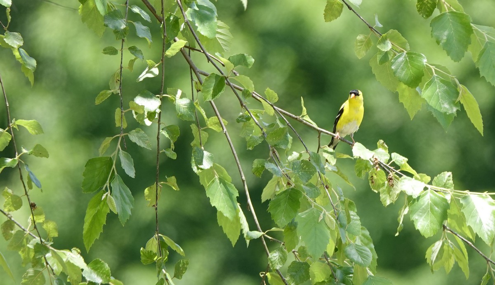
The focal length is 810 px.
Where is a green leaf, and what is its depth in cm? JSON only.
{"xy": [94, 219], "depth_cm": 122.1}
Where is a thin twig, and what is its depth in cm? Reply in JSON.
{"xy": [194, 109], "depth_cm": 124.1}
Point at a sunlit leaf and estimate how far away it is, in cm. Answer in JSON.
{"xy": [452, 32], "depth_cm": 117.3}
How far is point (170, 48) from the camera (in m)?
1.208
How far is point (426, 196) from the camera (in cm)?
120.2
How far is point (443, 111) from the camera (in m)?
1.221
